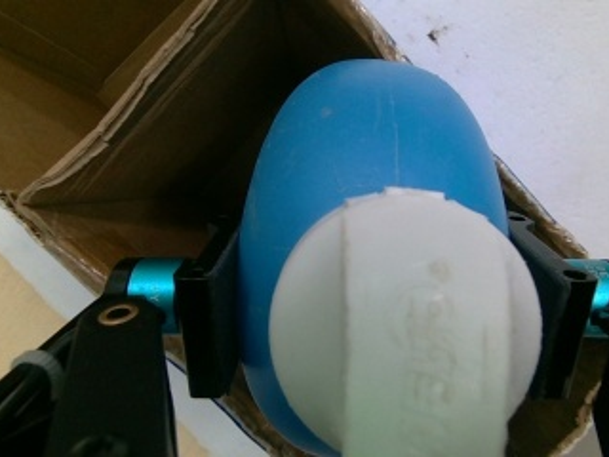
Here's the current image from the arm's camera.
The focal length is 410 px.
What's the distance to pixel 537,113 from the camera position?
Roughly 10.0 in
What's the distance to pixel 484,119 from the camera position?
Roughly 10.1 in
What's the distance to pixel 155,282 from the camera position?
Roughly 3.3 in
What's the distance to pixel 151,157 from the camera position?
Roughly 5.9 in
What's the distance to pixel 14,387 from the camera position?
Roughly 2.6 in
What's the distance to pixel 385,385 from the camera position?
Roughly 2.1 in
